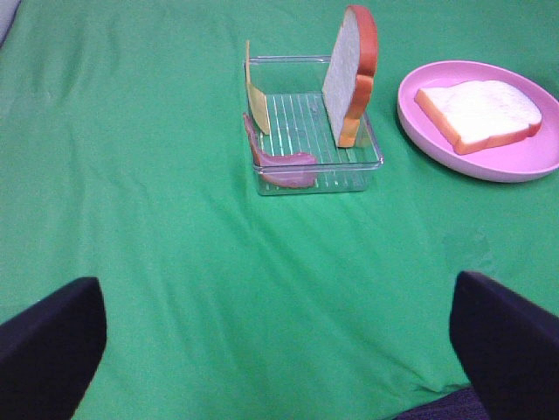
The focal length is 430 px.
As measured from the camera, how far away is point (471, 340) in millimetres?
111

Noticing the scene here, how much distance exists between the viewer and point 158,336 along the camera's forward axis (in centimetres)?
35.6

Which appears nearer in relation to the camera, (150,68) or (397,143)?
(397,143)

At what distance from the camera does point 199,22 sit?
2.198 feet

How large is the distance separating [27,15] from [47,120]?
0.254 meters

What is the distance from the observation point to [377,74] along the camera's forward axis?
0.611m

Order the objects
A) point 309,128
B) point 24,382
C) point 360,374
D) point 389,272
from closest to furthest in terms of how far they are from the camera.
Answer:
point 24,382 < point 360,374 < point 389,272 < point 309,128

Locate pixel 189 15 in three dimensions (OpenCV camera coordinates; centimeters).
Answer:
(-13.8, -27.5, 68.1)

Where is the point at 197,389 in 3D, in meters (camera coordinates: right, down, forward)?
(-0.061, 0.152, 0.331)

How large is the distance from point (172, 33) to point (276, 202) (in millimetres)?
350

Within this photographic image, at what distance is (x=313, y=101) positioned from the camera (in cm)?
56.3

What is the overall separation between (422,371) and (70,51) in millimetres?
584

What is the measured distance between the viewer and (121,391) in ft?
1.076

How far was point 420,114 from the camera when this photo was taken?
55.0cm

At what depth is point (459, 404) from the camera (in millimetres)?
336

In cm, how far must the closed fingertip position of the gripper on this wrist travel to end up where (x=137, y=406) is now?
26.0

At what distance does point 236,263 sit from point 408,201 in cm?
19.7

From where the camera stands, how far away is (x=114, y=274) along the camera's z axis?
0.390m

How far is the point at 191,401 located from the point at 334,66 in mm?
376

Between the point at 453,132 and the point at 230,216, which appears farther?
the point at 453,132

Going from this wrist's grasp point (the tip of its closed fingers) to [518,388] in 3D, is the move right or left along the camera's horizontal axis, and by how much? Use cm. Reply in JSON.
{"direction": "right", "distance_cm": 5.1}

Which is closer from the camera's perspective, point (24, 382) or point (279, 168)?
point (24, 382)

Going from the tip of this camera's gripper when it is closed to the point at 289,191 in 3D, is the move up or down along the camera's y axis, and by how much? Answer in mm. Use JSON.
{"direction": "up", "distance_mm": 31}

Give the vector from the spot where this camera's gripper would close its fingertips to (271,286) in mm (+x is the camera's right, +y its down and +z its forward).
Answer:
(-6, 55, 269)

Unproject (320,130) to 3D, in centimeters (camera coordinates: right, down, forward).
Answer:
(5.2, -7.4, 52.8)

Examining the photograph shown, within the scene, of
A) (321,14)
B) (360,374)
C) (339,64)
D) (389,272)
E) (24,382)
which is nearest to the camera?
(24,382)

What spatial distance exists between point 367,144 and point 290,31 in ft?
0.933
